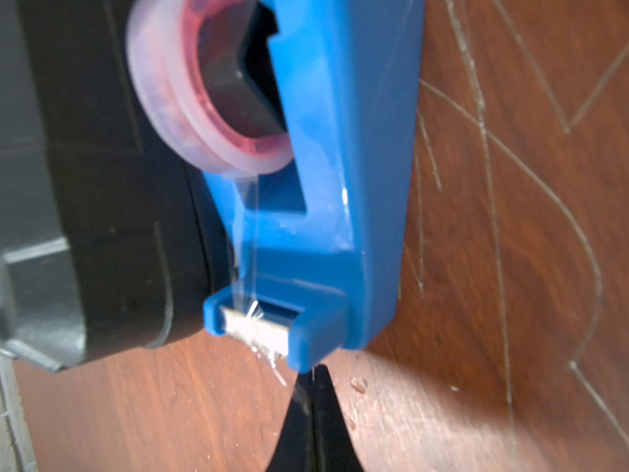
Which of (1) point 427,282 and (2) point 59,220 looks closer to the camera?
(2) point 59,220

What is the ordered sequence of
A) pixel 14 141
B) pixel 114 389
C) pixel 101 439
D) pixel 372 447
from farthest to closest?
pixel 101 439
pixel 114 389
pixel 372 447
pixel 14 141

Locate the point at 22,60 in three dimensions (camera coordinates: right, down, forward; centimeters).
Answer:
(-6.9, -3.9, 6.1)

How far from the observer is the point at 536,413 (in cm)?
7.3

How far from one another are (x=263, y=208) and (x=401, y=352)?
0.064m

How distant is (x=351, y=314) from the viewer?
73mm

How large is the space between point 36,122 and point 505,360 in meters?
0.133

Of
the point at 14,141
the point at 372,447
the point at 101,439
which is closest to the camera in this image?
the point at 14,141

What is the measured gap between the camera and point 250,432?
0.143 metres

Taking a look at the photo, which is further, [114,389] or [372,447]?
[114,389]

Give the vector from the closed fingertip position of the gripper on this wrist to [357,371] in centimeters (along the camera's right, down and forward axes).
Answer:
(1.6, -0.1, 0.5)

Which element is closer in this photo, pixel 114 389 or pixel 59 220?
pixel 59 220

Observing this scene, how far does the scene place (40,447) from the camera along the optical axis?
18.56 inches

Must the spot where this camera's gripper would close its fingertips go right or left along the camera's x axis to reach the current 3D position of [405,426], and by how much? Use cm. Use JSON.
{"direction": "right", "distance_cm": 3.2}

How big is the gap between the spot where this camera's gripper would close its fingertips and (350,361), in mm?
15

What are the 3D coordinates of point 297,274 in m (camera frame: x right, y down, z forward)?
(-0.005, 0.010, 0.076)

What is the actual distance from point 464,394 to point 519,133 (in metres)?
0.071

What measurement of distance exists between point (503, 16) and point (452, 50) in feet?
0.038

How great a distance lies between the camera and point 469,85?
69 millimetres

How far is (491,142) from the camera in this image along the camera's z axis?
0.068 m

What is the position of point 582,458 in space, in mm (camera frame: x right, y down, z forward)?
(69, 54, 69)

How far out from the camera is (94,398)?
271mm

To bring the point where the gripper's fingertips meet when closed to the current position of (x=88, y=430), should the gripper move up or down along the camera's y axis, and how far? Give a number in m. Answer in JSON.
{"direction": "down", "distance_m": 0.156}

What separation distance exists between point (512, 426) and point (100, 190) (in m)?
0.128

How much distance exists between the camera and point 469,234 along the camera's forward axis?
0.074 m

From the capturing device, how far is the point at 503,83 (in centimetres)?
6.5
